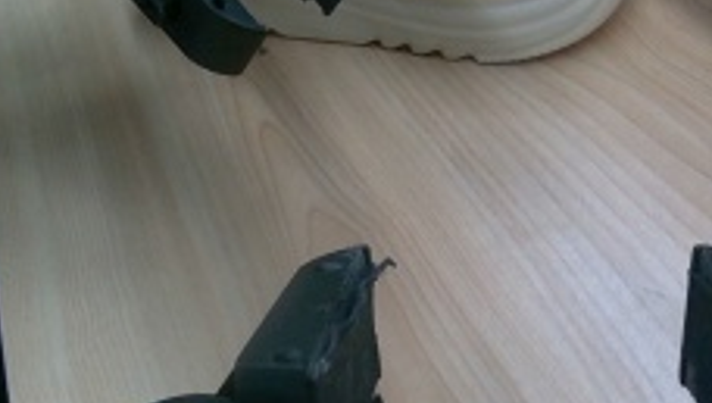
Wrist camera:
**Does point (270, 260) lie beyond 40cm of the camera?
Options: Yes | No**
No

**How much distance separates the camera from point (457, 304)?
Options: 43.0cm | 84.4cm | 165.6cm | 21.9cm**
21.9cm

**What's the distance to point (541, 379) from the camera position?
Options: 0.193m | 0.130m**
0.193m

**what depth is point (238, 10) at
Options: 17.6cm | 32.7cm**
17.6cm

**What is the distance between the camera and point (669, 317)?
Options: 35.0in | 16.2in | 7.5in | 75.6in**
7.5in

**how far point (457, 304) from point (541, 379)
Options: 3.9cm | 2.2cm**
3.9cm

